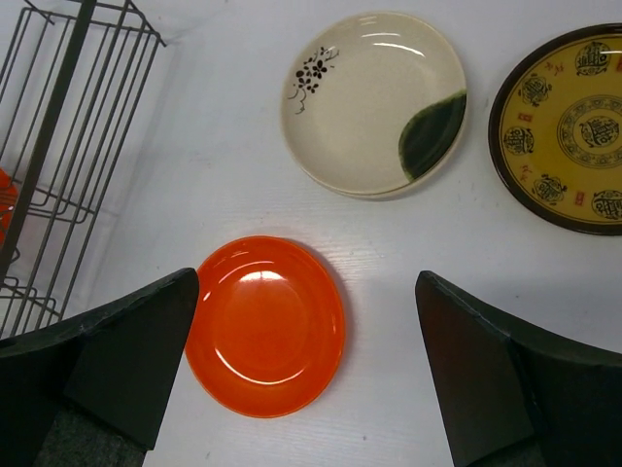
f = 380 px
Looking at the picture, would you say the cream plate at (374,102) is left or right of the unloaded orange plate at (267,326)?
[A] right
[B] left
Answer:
A
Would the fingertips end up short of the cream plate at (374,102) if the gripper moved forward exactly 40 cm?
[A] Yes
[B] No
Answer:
B
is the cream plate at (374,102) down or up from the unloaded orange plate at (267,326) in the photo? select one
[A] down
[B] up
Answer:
B
